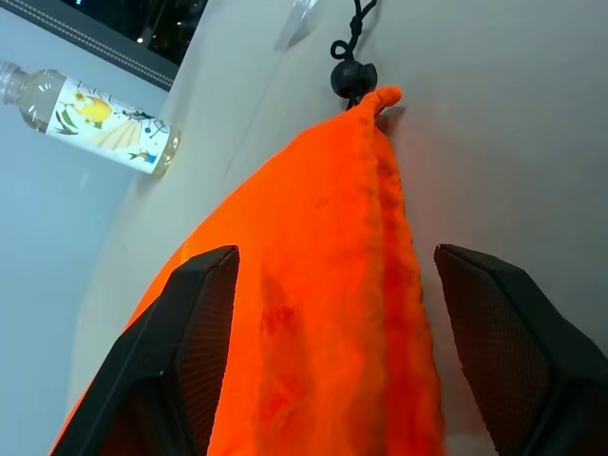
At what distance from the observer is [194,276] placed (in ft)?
0.251

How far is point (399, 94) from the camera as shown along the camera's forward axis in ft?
0.458

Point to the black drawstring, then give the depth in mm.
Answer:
(351, 48), 175 mm

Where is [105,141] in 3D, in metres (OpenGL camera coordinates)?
(-0.201, 0.092, -0.381)

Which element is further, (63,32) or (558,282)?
(63,32)

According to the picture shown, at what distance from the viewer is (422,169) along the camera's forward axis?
0.122m

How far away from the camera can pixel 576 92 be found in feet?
0.301

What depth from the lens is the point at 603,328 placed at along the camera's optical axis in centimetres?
6.9

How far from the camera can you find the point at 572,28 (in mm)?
98

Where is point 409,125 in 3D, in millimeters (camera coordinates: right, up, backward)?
(39, 38, -134)

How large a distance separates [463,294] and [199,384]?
0.061 metres

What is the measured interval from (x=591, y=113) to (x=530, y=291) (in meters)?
0.049

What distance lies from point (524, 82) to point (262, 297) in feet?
0.356

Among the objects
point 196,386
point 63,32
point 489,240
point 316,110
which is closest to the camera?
point 196,386

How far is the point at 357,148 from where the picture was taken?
123mm

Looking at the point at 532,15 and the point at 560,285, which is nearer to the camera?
the point at 560,285

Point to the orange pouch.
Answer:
[323, 313]

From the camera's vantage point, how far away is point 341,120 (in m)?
0.136
